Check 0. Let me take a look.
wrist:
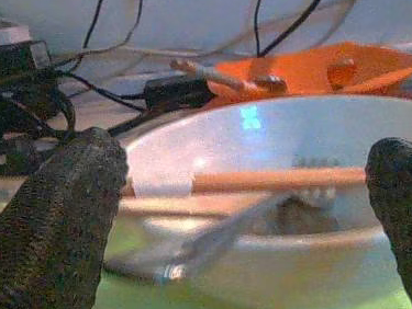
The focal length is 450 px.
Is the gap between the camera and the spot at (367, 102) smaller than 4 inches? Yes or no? No
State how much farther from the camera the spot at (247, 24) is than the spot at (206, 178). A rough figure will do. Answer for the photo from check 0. 15 inches more distance.
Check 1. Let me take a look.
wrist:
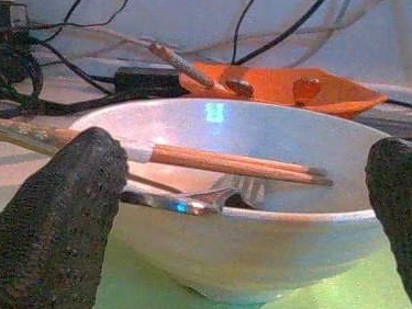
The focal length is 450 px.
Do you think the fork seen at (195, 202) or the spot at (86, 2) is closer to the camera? I'd say the fork seen at (195, 202).
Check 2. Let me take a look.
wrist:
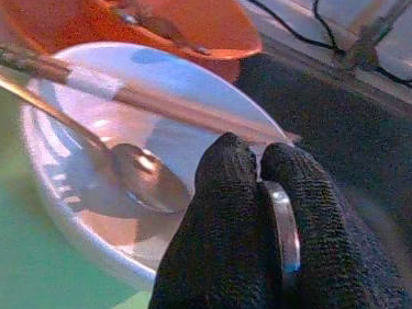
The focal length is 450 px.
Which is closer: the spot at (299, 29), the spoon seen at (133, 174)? The closer one is the spoon seen at (133, 174).
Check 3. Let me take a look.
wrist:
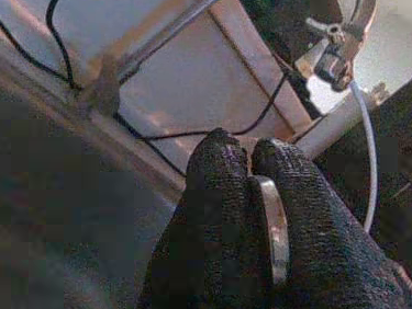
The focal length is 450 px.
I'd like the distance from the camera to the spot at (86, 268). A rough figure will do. 23 inches, roughly.
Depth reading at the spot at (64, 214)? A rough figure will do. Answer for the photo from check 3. Close to 21 inches.
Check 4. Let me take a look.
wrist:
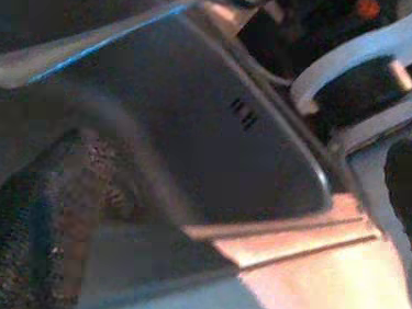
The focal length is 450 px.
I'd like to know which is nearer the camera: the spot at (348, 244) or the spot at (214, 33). The spot at (348, 244), by the look of it.
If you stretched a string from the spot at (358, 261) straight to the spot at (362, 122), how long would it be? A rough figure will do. approx 6 inches
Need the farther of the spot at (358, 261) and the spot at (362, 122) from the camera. I think the spot at (358, 261).
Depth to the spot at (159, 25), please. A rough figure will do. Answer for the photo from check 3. Looks like 20 inches.
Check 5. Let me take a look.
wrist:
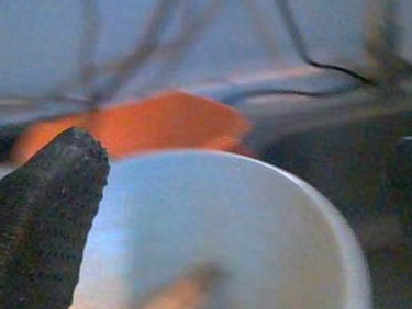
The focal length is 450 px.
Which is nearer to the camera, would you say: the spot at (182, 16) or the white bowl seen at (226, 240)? Should be the white bowl seen at (226, 240).
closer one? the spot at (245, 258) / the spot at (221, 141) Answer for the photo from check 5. The spot at (245, 258) sits closer.
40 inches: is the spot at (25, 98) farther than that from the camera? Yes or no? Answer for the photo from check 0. No
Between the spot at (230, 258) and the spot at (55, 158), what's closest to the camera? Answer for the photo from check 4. The nearer one is the spot at (55, 158).
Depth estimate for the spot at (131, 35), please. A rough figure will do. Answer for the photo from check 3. The spot at (131, 35) sits about 20 inches away.
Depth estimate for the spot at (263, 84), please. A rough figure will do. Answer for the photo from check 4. The spot at (263, 84) sits about 22 inches away.
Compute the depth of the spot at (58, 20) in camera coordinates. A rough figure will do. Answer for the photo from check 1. Roughly 24 inches.
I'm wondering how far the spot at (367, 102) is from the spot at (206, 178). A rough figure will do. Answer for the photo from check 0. Approximately 4 inches.
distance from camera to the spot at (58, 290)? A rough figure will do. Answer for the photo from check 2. The spot at (58, 290) sits about 8 inches away.
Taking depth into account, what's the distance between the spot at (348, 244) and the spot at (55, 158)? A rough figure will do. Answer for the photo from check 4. ~12 inches
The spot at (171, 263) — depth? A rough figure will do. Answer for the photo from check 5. It's 9 inches away.
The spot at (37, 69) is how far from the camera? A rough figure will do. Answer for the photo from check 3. 19 inches from the camera.
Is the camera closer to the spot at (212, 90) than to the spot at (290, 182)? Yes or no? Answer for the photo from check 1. No
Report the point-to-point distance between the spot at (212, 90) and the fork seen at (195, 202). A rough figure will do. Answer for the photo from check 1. approx 10 inches
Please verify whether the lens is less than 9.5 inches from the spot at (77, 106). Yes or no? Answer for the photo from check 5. No
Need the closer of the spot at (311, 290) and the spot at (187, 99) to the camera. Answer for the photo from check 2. Pretty sure it's the spot at (311, 290).
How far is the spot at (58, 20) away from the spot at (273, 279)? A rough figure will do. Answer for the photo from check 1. Roughly 22 inches.
